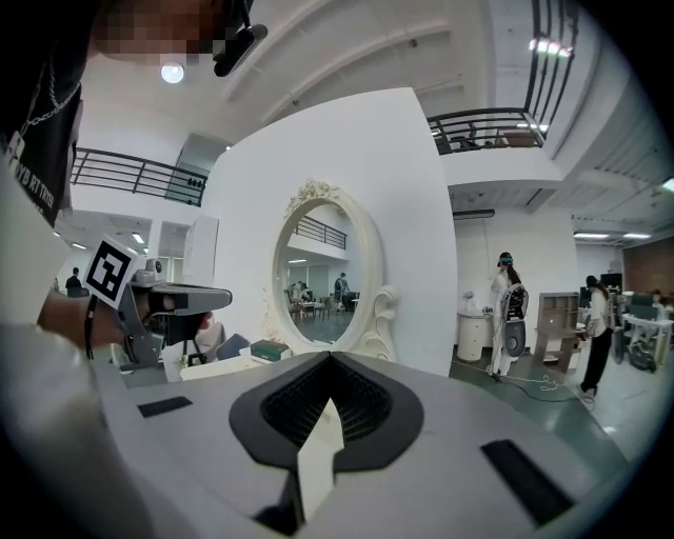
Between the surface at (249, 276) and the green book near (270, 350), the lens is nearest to the green book near (270, 350).
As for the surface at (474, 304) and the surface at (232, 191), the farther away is the surface at (474, 304).
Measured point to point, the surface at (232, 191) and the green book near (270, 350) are 1562 mm apart.
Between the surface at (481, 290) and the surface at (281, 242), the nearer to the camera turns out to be the surface at (281, 242).
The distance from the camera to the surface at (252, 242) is 948 mm.
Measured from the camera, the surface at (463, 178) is 1360 mm away.
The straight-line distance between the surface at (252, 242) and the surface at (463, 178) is 2245 mm.
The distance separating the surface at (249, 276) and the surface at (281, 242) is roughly 396 mm.
